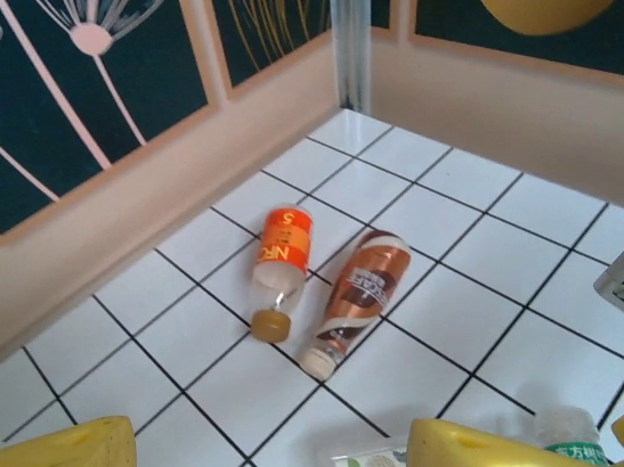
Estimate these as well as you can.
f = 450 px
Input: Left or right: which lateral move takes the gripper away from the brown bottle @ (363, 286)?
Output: Left.
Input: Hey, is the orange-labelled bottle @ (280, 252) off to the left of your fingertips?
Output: Nope.
